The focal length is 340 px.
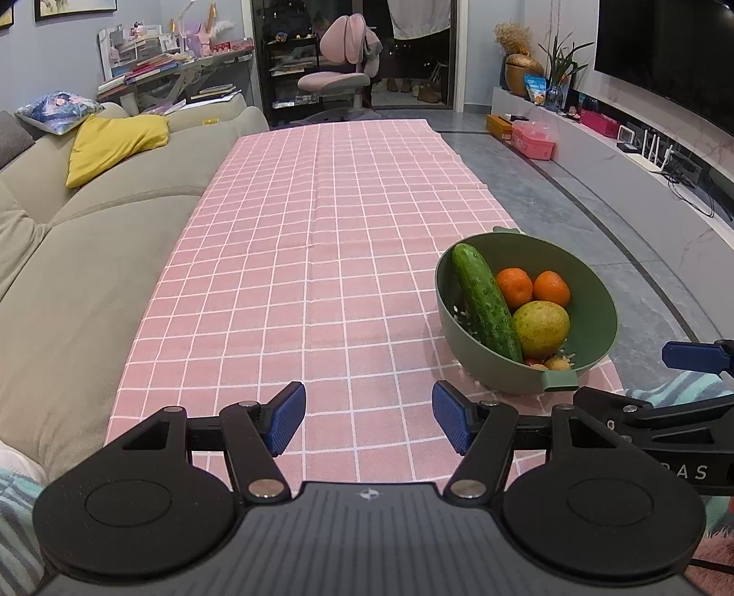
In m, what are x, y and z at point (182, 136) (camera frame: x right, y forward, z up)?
(-0.693, 1.048, 0.611)

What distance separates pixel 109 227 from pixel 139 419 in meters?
0.550

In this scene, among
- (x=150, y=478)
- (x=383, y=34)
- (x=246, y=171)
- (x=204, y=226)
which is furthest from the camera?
(x=383, y=34)

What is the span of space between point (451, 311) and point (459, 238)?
18.8 centimetres

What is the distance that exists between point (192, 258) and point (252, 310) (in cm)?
18.3

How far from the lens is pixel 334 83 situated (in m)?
1.856

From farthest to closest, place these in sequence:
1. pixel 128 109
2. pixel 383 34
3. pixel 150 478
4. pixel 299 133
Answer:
pixel 383 34 → pixel 128 109 → pixel 299 133 → pixel 150 478

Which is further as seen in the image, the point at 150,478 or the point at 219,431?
the point at 219,431

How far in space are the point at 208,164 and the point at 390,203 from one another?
1.940ft

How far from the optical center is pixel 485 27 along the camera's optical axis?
6.689 ft

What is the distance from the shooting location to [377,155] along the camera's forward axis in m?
0.756

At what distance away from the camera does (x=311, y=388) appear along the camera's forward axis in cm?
32.4

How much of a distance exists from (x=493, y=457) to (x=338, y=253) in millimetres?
427

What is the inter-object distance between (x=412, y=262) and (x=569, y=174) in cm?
177.9

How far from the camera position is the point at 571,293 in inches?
13.47

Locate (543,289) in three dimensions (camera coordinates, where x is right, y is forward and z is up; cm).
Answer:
(19.2, 33.9, 1.0)

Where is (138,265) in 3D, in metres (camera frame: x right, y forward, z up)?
(-0.400, 0.503, 0.059)

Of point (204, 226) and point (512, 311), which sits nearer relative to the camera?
point (512, 311)

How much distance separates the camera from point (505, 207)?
1365mm

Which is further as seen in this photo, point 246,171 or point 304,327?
point 246,171

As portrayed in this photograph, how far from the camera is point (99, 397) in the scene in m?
0.315

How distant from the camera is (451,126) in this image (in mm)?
2284

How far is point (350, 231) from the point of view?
51.9 centimetres
